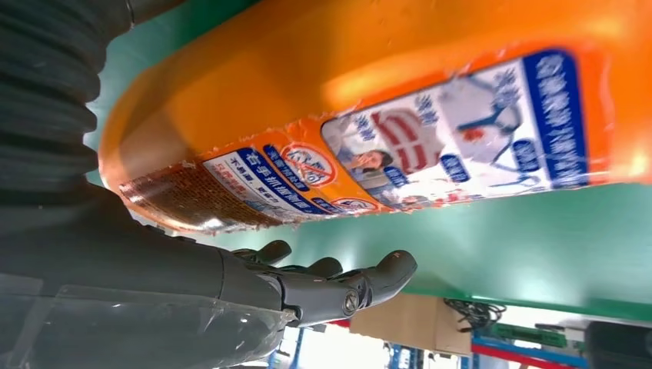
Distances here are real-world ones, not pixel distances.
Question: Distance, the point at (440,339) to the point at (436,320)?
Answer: ~43 millimeters

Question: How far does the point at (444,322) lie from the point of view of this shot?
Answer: ~680 millimeters

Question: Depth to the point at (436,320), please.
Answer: ~667 millimeters

